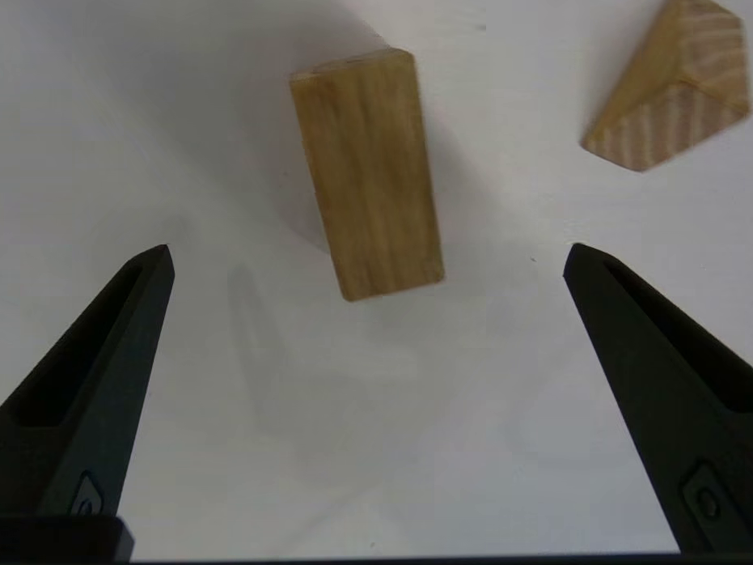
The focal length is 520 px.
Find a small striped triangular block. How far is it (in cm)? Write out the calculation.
Location: (681, 97)
Edge pixels: (630, 64), (731, 124)
Size in the image = √((731 - 630)² + (124 - 64)²) = 117 px
Physical size ≈ 3.2 cm
Depth = focal length · physical size / size in the image = 520 · 3.2 / 117 = 14.2 cm
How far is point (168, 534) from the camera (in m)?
0.226
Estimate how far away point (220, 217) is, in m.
0.164
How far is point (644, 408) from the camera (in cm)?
9.4
